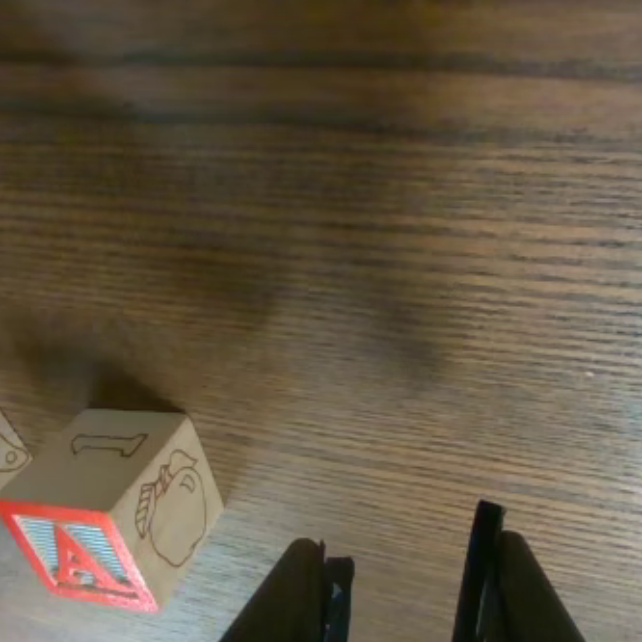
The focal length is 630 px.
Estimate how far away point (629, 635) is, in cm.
13.7
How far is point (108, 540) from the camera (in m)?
0.120
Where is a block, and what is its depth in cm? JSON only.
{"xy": [110, 509], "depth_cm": 11.7}
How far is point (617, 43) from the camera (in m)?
0.080
